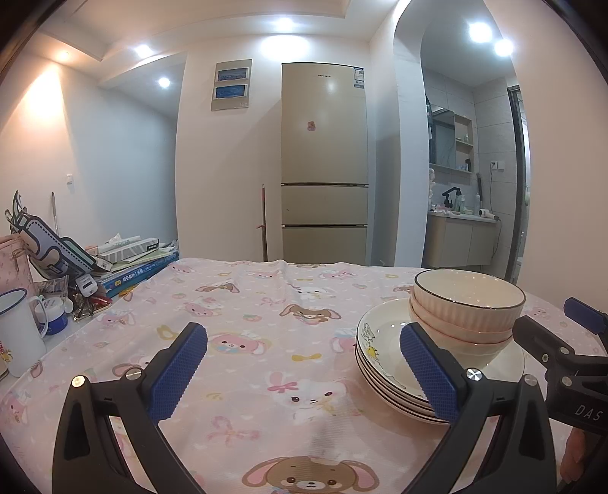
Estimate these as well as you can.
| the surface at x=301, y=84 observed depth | 1.125 m |
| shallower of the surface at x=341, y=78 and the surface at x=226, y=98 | The surface at x=341, y=78 |
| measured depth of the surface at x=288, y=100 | 1.153 m |
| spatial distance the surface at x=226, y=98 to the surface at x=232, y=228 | 1.122 m |
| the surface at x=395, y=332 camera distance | 0.274 m |
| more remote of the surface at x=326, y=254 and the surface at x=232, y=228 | The surface at x=232, y=228 |
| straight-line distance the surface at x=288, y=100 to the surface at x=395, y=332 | 1.358 m |
